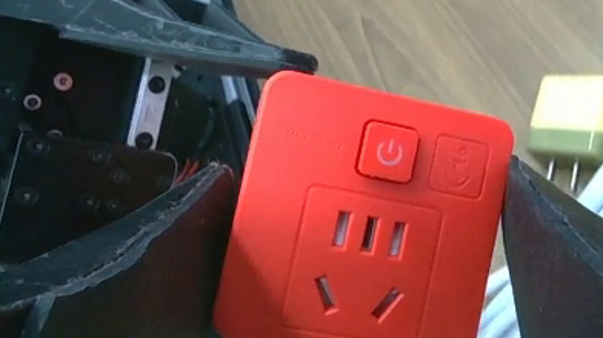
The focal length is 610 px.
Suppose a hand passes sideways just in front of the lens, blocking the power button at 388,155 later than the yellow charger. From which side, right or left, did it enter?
right
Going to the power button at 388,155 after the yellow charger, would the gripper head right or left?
left
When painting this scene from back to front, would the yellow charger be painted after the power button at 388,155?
no
